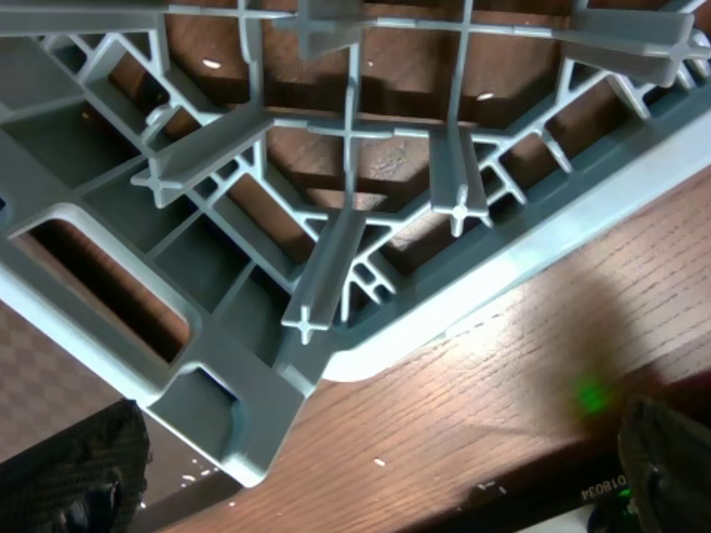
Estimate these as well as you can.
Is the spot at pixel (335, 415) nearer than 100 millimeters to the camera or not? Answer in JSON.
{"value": false}
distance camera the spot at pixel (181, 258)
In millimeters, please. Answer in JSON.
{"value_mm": 187}
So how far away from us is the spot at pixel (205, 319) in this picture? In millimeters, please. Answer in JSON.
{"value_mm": 175}
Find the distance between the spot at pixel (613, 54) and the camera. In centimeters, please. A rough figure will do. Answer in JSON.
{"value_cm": 12}
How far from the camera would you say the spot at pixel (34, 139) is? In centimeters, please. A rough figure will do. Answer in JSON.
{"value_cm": 16}
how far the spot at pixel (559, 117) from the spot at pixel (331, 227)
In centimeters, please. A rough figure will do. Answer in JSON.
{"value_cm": 10}
